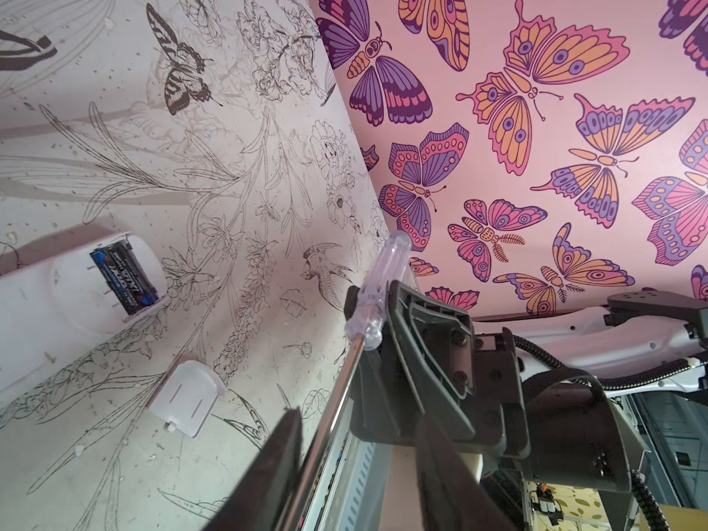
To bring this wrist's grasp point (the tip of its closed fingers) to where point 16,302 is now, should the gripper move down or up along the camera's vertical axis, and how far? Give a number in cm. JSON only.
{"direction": "up", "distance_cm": 3.1}

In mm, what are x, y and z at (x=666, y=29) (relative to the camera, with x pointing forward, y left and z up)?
(436, -469, 330)

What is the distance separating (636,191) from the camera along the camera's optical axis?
550mm

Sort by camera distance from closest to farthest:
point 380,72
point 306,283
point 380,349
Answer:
point 380,349 < point 306,283 < point 380,72

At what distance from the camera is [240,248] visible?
0.315m

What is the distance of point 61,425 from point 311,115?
447 millimetres

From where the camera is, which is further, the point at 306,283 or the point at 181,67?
the point at 306,283

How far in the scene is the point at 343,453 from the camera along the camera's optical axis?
415 millimetres

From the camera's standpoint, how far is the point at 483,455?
161mm

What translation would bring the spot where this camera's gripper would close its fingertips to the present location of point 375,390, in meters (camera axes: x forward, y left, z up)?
(0.057, -0.010, -0.010)

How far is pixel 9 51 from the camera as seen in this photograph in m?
0.181

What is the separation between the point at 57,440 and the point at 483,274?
2.505ft

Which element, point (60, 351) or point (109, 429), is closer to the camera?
point (60, 351)

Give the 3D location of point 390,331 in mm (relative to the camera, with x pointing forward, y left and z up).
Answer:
(131, -15, -27)

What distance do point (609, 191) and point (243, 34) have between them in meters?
0.673

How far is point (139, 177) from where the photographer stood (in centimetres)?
23.7

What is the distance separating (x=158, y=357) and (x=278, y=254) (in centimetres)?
16.5

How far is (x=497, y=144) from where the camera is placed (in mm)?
592

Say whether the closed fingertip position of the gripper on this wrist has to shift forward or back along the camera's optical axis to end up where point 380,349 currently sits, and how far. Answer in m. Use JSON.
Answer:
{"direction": "forward", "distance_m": 0.043}

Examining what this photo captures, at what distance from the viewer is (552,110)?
53.3 centimetres

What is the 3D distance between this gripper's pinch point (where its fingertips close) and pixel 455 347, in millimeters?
94

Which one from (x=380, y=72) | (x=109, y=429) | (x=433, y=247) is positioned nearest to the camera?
(x=109, y=429)

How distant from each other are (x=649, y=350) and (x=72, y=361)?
18.39 inches

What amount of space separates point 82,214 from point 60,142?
4.5 cm

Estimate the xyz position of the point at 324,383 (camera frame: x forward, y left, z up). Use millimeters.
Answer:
(405, 40, -148)

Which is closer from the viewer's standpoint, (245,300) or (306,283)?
(245,300)

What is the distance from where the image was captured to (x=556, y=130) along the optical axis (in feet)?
1.794
